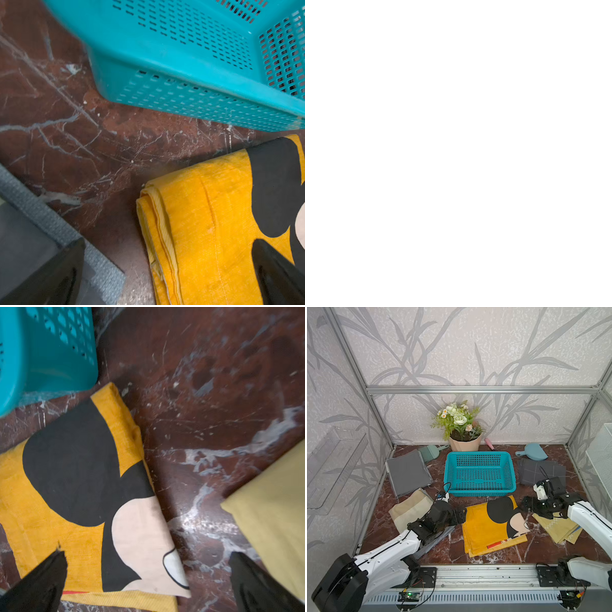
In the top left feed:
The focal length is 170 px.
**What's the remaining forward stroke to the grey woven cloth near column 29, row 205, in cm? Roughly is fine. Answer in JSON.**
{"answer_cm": 3}

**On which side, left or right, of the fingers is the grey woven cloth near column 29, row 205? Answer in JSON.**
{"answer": "left"}

